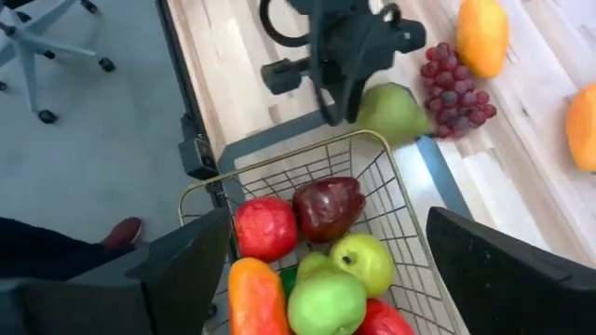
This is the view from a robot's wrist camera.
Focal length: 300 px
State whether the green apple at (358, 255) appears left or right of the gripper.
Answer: Right, judging by the image.
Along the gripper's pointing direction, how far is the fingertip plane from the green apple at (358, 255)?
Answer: Something like 0.175 m.
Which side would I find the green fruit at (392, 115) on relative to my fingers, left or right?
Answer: I'd say right.
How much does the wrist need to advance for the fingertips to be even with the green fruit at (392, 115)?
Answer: About 0.256 m, forward only.
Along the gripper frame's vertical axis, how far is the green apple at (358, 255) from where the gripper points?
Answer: Shift 0.145 m down.
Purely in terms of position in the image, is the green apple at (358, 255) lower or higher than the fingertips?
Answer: The green apple at (358, 255) is lower in the image.
